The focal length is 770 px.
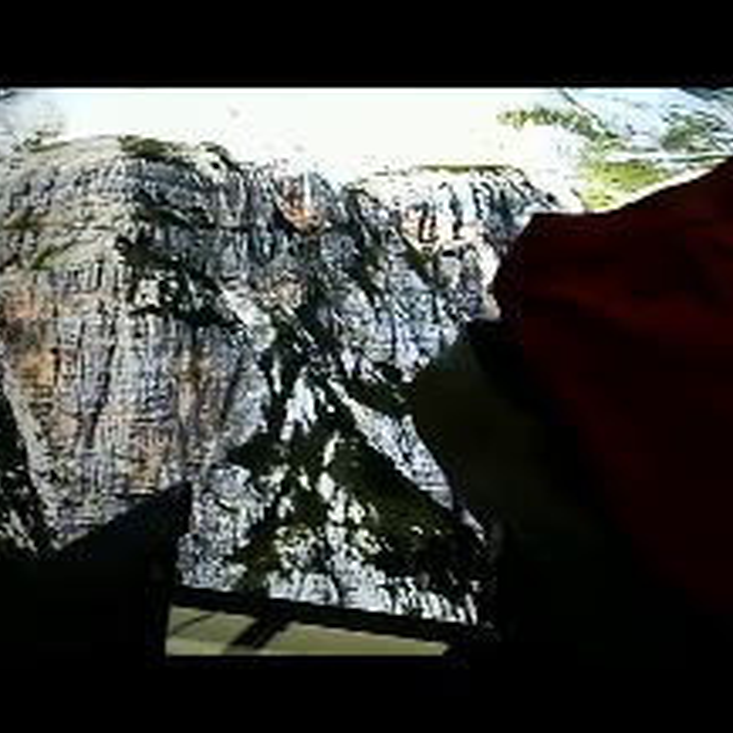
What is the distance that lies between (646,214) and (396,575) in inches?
10.56

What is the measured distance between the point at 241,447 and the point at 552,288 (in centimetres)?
23.3

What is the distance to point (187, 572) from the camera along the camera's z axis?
52.8 centimetres

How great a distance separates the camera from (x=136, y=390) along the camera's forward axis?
54.6cm

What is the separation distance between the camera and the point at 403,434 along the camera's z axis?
52.5cm

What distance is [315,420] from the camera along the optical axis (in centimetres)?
53.4

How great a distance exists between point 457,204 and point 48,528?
369 mm

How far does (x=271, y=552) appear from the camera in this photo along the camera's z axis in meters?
0.523

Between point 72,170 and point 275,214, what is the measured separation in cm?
15.8

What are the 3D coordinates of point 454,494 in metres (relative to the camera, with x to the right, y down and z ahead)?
(0.058, 0.085, 0.513)

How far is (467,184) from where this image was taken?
549 mm

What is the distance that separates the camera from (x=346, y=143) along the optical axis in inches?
22.09

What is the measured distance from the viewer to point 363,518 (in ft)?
1.707

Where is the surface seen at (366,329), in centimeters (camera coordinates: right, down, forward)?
(0.0, -2.6, 54.0)

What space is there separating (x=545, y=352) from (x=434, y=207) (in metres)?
0.159

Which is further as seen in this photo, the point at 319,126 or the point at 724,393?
the point at 319,126

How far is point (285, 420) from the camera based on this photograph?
535 mm

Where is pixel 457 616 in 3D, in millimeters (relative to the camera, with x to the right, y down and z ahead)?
(60, 164, 503)

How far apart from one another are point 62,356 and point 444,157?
0.308m

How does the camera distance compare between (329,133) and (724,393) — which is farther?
(329,133)
